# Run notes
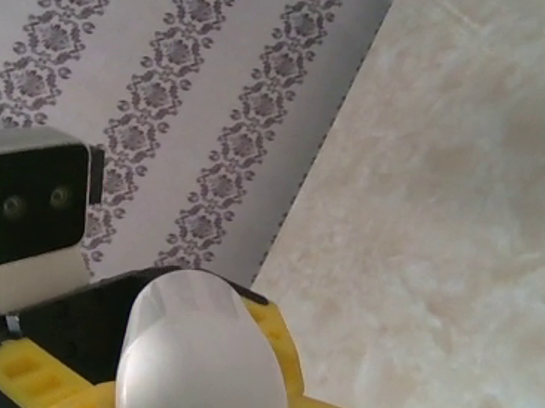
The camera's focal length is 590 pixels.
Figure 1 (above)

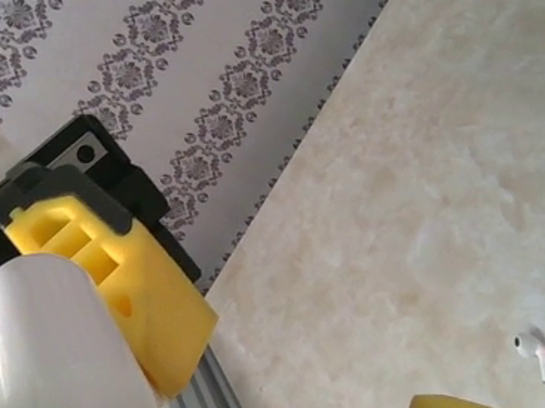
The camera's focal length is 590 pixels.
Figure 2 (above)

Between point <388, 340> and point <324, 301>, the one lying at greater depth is point <324, 301>.
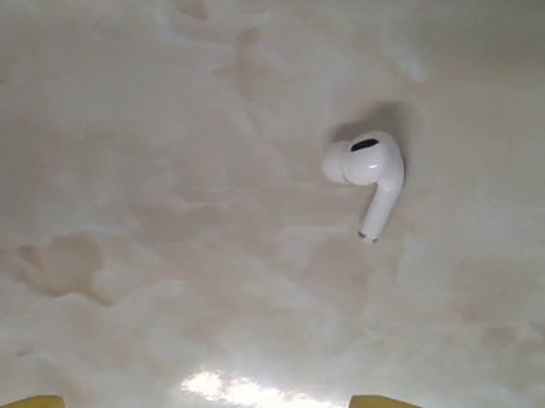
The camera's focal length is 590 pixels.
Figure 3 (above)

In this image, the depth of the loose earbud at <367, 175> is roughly 169 millimeters.
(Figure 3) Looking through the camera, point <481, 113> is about 169 millimeters away.
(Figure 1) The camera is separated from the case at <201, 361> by 76 millimeters.
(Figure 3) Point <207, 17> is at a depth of 186 millimeters.
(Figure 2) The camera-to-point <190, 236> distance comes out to 768 millimeters.
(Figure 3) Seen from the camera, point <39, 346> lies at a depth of 232 millimeters.
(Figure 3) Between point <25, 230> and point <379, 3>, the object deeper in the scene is point <25, 230>.
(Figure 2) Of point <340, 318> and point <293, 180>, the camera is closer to point <340, 318>.
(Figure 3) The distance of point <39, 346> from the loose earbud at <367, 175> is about 153 millimeters.
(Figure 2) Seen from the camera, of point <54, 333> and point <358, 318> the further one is point <358, 318>.
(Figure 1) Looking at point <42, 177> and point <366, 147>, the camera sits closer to point <42, 177>.
